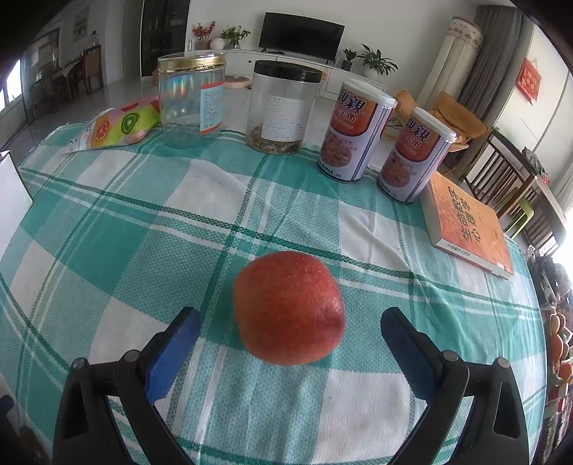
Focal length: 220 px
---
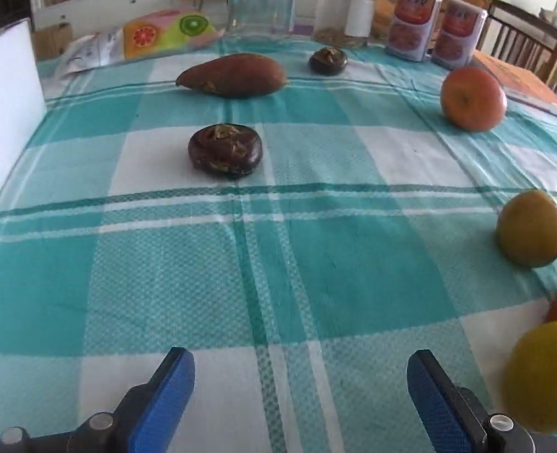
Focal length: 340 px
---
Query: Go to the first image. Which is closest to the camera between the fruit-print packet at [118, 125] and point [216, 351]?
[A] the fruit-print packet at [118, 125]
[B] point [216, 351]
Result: B
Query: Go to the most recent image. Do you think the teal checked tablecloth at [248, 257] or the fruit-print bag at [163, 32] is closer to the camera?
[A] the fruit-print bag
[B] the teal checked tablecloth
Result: B
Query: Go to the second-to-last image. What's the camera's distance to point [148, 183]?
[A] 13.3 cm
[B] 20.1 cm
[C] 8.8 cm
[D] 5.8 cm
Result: B
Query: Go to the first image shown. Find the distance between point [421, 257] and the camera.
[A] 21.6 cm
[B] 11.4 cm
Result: A
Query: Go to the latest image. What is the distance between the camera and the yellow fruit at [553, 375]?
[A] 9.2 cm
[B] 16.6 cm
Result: A
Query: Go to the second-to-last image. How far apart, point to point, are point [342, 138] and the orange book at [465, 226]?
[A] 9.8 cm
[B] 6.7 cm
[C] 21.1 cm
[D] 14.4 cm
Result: C
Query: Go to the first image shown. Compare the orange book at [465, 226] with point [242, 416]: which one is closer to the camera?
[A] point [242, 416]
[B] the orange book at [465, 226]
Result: A
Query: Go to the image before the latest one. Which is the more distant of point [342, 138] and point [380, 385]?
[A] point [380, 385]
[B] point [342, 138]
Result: B
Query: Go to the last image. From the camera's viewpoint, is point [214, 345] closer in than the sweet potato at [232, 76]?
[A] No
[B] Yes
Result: B
